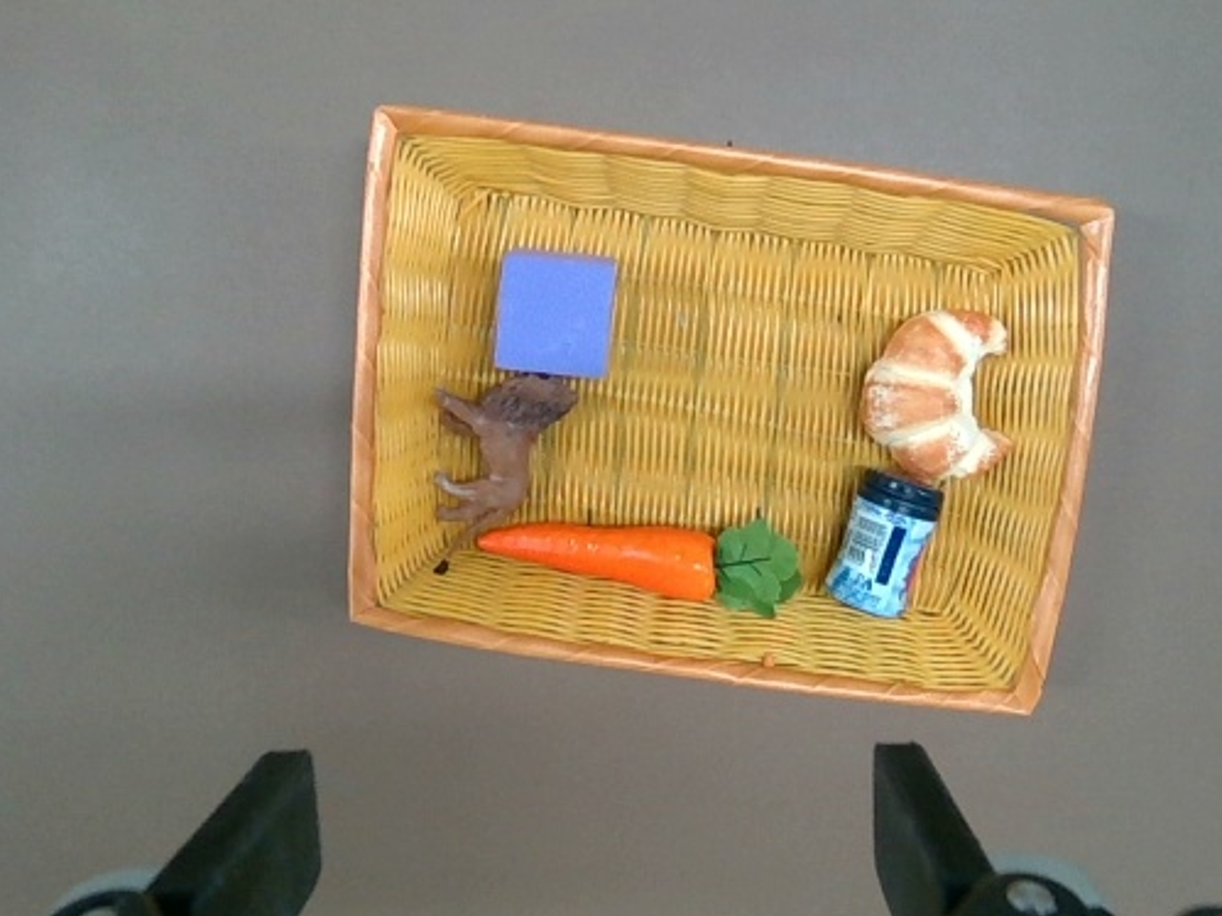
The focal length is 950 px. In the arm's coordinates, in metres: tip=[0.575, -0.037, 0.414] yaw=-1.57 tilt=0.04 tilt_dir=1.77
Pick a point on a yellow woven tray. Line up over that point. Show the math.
Yellow woven tray: pixel (772, 270)
Spot straight below the gripper: (662, 431)
Offset right in the image: about 0.065 m
Offset up in the image: about 0.095 m
Image right, in the arm's axes = (cos(yaw), sin(yaw)) = (cos(-1.57), sin(-1.57)) = (0.001, -1.000)
Image up, in the arm's axes = (-sin(yaw), cos(yaw)) = (1.000, 0.001)
Move = offset right * image right + offset up * image up = 0.065 * (0.001, -1.000) + 0.095 * (1.000, 0.001) = (0.095, -0.065) m
Goal = tip + move = (0.575, -0.037) + (0.095, -0.065) = (0.670, -0.102) m
Distance to move = sqrt(0.095^2 + (-0.065)^2) = 0.115 m
Already lined up (within 0.02 m)? 0.115 >= 0.02, so no
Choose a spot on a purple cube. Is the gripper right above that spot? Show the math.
Purple cube: pixel (554, 295)
Spot straight below the gripper: (662, 431)
Offset right in the image: about -0.054 m
Offset up in the image: about 0.082 m
Image right, in the arm's axes = (cos(yaw), sin(yaw)) = (cos(-1.57), sin(-1.57)) = (0.001, -1.000)
Image up, in the arm's axes = (-sin(yaw), cos(yaw)) = (1.000, 0.001)
Move = offset right * image right + offset up * image up = -0.054 * (0.001, -1.000) + 0.082 * (1.000, 0.001) = (0.082, 0.054) m
Goal = tip + move = (0.575, -0.037) + (0.082, 0.054) = (0.657, 0.017) m
Distance to move = sqrt(0.082^2 + 0.054^2) = 0.098 m
Lined up (within 0.02 m)? 0.098 >= 0.02, so no
